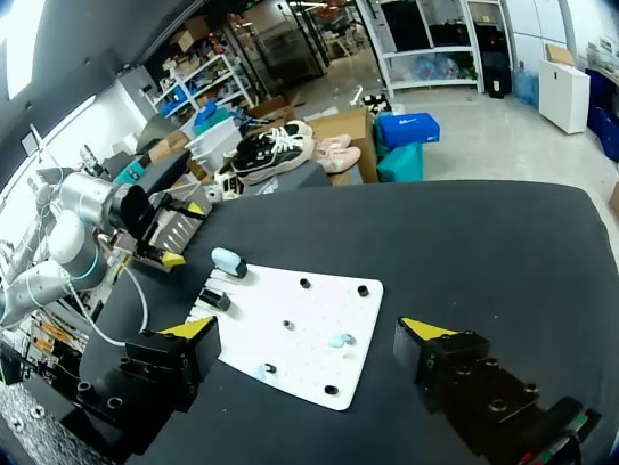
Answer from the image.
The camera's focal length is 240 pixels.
Query: Give me the depth of the board seen at 309,301.
Result: Approx. 11.7 inches
Query: In this image, which is closer: the spot at pixel 245,82 or the spot at pixel 227,304?
Result: The spot at pixel 227,304
Query: In this photo, does the spot at pixel 236,140 lie less than 90 inches from the point the shot was taken from? True or false?
Result: True
